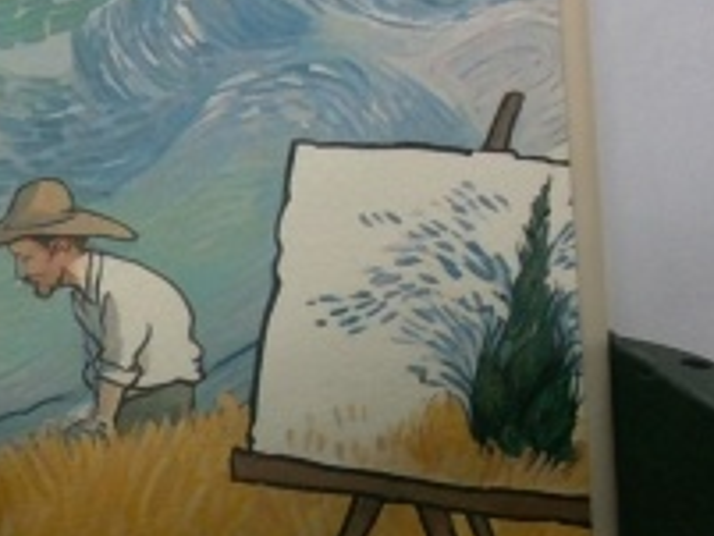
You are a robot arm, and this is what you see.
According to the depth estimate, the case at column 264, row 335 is 3.2 inches from the camera.
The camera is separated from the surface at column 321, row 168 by 3.4 inches.
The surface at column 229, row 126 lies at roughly 3.4 inches from the camera.
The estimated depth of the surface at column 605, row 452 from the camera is 3.6 inches.
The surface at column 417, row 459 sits 3.3 inches from the camera.
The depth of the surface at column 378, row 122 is 3.5 inches.
